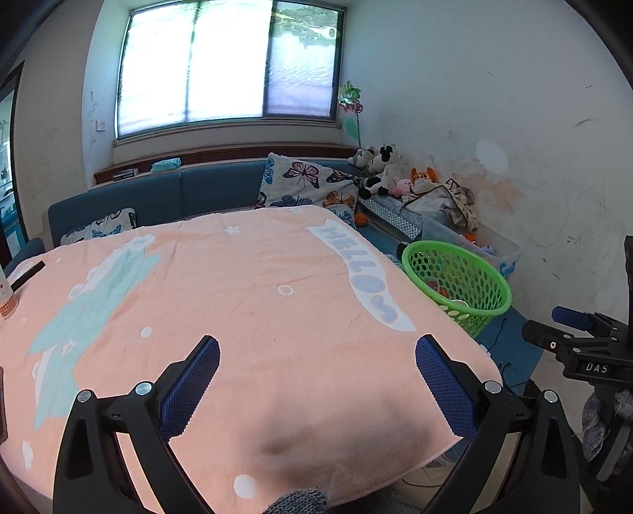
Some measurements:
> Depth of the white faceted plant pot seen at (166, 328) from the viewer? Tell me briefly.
No white faceted plant pot in view, so I can't say.
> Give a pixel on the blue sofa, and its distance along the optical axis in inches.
(158, 197), 44.4 in
